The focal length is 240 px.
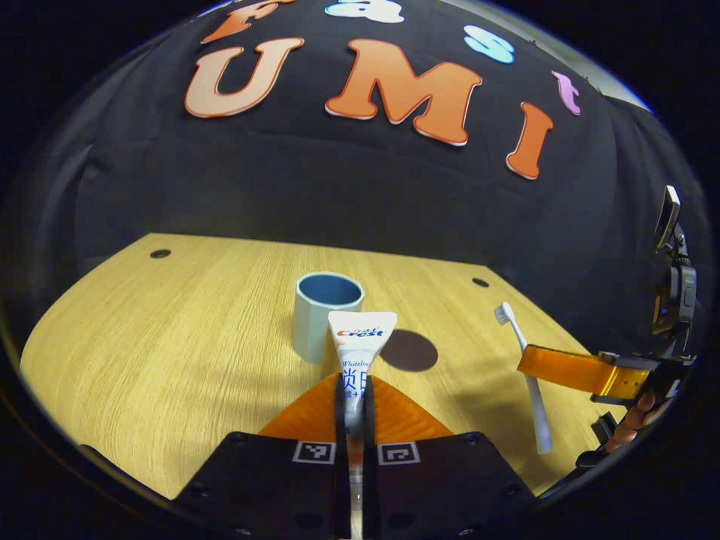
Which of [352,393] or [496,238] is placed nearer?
[352,393]

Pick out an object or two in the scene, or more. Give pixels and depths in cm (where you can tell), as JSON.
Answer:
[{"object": "wooden desktop", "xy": [170, 352], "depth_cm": 23.8}, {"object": "white toothpaste tube", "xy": [361, 344]}, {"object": "dark round coaster", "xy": [409, 350]}, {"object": "black cloth wall", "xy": [350, 195], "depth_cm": 56.7}, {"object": "pale blue cup", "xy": [320, 313]}, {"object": "toothbrush", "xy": [538, 408]}]

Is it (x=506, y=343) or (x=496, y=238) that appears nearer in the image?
(x=506, y=343)

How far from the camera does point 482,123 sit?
0.469 m

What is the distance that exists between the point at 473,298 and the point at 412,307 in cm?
19.6

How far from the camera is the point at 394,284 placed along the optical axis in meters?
0.535

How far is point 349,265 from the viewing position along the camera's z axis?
57.3 centimetres

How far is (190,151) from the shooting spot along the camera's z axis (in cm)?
43.2

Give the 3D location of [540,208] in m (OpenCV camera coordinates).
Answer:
(0.613, -0.236, 0.619)

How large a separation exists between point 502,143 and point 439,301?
0.529 meters

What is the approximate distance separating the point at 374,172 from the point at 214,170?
1.338ft

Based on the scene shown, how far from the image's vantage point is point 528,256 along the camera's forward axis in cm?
72.7

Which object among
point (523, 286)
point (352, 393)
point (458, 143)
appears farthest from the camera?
point (523, 286)

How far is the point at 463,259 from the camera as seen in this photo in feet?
2.340

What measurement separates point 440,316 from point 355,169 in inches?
16.65

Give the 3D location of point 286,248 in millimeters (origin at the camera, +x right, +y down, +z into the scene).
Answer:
(-187, -63, 593)

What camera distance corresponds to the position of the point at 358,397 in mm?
99

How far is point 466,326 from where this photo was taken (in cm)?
44.4
